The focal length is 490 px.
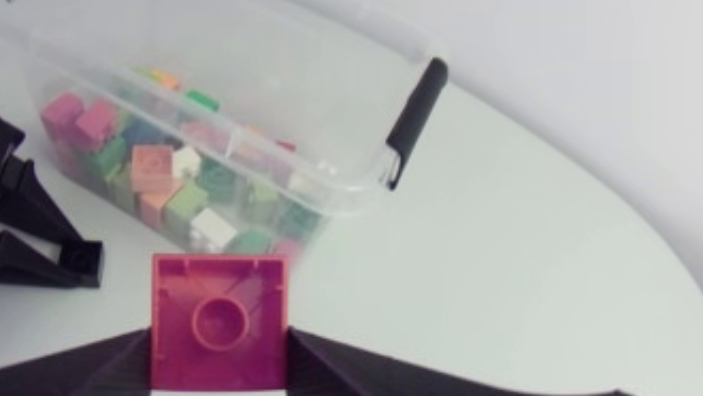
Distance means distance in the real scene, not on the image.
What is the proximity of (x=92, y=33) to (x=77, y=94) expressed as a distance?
0.118m

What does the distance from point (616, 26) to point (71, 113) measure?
0.587 metres

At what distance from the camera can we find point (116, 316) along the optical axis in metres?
0.314

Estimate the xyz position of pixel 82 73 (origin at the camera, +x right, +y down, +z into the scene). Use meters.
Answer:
(-0.144, -0.071, 0.229)

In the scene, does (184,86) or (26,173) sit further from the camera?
(184,86)

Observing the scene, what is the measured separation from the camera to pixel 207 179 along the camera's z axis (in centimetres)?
27.1

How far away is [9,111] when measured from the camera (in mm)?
395

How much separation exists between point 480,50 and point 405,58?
308 millimetres

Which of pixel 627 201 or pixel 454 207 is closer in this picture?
pixel 454 207

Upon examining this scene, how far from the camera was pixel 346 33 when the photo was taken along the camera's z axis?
14.00 inches

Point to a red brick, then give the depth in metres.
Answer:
(218, 307), 0.105 metres

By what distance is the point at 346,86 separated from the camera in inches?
15.03

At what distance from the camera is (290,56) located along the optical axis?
0.384 metres

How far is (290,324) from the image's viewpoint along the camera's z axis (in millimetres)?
359

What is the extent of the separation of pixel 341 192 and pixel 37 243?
264 millimetres

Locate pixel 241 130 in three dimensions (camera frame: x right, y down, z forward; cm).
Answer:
(-5.0, -3.1, 22.0)

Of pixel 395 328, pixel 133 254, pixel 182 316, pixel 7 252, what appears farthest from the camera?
pixel 395 328

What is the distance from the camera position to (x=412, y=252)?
0.440 metres
